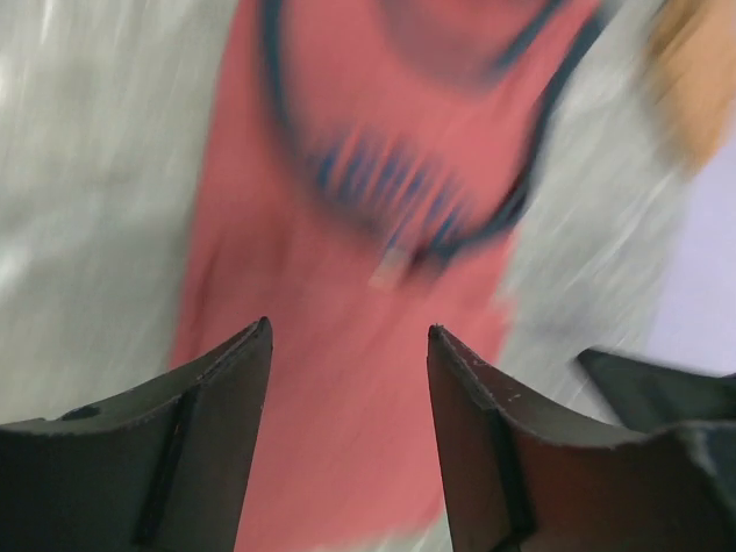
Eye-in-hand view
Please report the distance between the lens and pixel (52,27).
18.4 cm

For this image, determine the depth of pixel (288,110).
25.3 cm

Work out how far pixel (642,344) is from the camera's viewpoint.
65.7 cm

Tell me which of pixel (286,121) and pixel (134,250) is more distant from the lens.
pixel (286,121)

